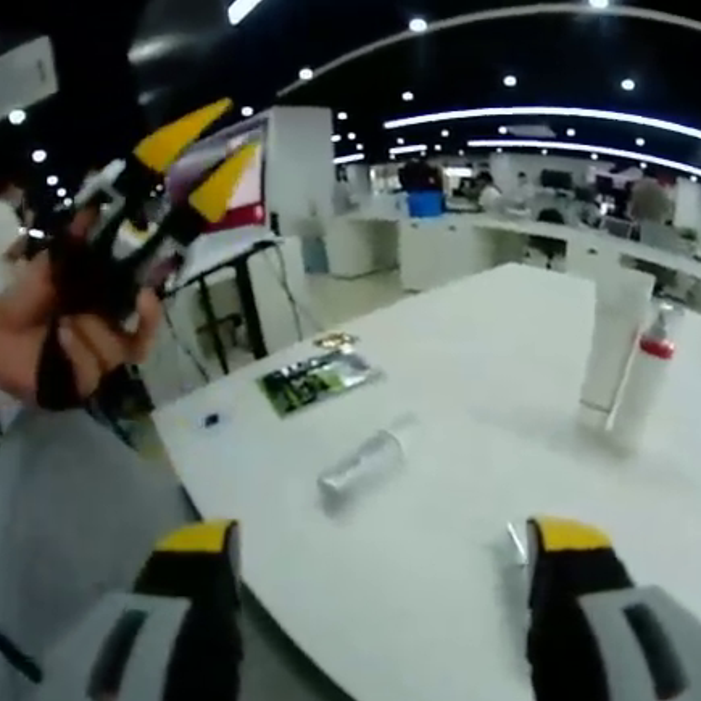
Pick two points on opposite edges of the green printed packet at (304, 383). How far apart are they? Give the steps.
Actual span ≈ 15.3 cm
Edge pixels: (267, 398), (365, 359)
Span in pixels = sqrt((365 - 267)^2 + (398 - 359)^2) = 105 px
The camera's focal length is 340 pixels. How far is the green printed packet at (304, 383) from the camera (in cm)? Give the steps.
Depth = focal length * actual span / span in pixels = 340 * 15.3 / 105 = 49.5 cm
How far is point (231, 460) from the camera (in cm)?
32.6
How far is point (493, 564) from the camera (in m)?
0.213
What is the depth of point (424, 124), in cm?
455.9
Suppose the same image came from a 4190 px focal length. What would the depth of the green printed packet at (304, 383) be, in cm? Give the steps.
Depth = focal length * actual span / span in pixels = 4190 * 15.3 / 105 = 610.5 cm
